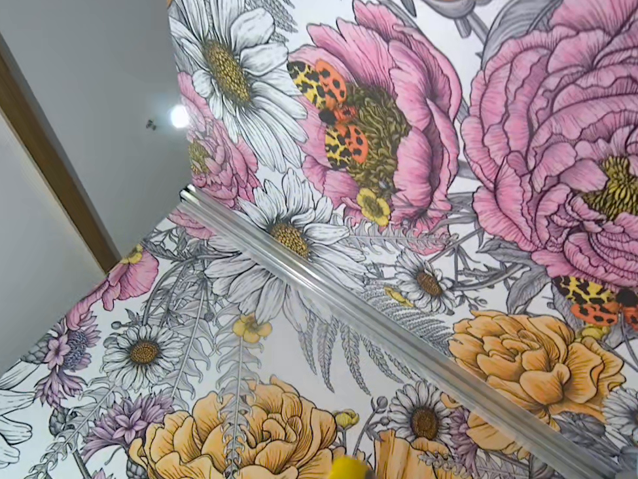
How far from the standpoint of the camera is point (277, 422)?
73.9 cm

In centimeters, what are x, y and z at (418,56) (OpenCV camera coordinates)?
(10.8, -18.2, 47.1)

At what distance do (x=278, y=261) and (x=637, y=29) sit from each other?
0.642 m

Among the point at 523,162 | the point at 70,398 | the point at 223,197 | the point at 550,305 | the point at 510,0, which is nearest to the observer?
the point at 510,0

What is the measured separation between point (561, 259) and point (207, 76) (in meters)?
0.561

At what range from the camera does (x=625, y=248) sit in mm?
475

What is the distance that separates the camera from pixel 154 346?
765 millimetres

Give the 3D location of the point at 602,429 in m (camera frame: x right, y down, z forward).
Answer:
(0.467, 0.291, 0.686)

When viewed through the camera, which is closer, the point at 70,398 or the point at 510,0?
the point at 510,0

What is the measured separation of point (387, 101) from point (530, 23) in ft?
0.594

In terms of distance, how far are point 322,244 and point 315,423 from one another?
29.0 centimetres

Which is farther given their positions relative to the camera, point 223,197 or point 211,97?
point 223,197

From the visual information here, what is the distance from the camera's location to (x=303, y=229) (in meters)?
0.800

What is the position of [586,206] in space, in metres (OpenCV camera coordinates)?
(0.300, -0.033, 0.475)

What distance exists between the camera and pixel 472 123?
1.591 ft

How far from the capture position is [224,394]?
746mm

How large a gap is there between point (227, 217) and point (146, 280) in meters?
0.184

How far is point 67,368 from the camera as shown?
2.407 ft

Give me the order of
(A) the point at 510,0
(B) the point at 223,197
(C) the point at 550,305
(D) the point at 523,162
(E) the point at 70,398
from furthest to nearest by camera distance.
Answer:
(B) the point at 223,197 → (E) the point at 70,398 → (C) the point at 550,305 → (D) the point at 523,162 → (A) the point at 510,0

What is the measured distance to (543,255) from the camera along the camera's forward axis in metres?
0.548

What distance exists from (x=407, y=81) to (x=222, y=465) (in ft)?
1.950

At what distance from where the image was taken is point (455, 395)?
2.615 ft

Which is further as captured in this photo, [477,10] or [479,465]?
[479,465]
